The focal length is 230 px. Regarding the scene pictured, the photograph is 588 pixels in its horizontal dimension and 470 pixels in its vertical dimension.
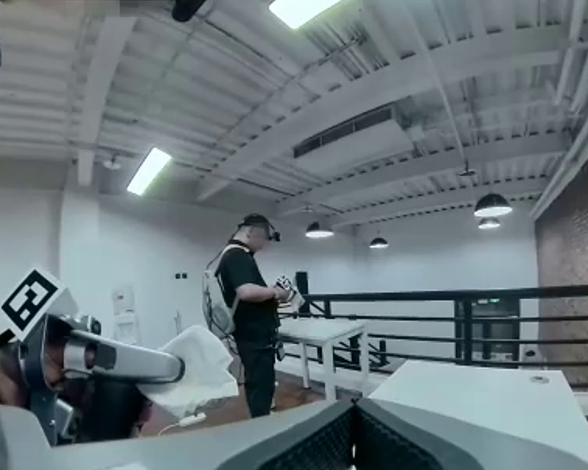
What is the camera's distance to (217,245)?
4.453 m

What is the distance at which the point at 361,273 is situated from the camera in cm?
678.5

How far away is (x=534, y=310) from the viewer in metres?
3.554

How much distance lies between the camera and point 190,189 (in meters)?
4.242

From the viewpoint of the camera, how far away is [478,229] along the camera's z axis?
4.811 m

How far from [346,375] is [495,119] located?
3413 millimetres

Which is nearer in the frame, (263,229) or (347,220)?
(263,229)

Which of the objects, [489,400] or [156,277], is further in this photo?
[156,277]

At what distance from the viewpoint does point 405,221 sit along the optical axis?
6.177 metres

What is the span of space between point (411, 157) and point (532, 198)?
4.018m

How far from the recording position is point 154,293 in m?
3.638

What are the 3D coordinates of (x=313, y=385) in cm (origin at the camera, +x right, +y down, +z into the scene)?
(13.3, 153.7, 212.2)

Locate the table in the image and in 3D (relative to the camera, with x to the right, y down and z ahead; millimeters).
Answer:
(487, 400), at (501, 435, 381)

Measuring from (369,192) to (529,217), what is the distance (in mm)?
4198

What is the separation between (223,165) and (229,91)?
143.6 centimetres

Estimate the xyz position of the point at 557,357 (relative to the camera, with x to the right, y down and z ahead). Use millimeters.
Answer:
(4328, 1879, 1958)

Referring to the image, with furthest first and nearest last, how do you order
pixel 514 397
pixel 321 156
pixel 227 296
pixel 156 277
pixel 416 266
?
pixel 416 266, pixel 156 277, pixel 321 156, pixel 227 296, pixel 514 397

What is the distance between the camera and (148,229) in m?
3.744
